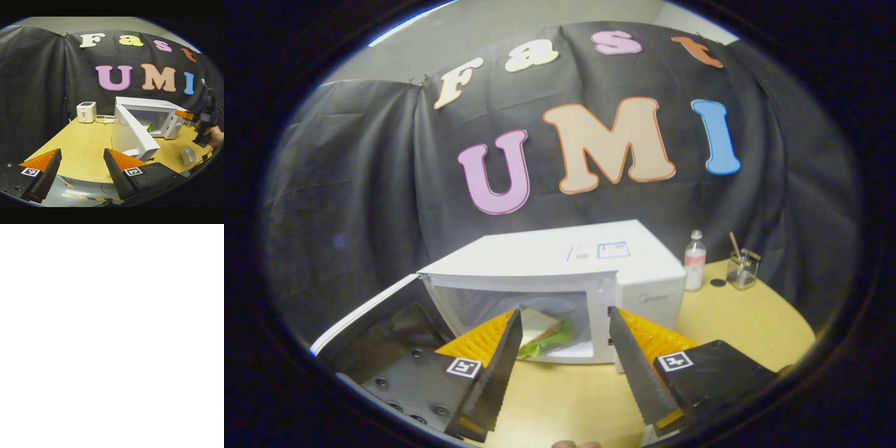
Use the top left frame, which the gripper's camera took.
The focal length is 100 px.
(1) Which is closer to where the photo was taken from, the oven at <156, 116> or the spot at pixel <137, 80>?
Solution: Pretty sure it's the oven at <156, 116>.
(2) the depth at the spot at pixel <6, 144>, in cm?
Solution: 30.5 cm, roughly.
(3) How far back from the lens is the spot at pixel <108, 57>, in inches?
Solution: Somewhere near 29.3 in.
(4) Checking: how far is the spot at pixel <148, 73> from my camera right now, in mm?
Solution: It's roughly 778 mm from the lens.
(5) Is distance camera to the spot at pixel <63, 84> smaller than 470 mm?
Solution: No.
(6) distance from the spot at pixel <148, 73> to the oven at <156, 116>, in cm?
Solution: ~42.8 cm
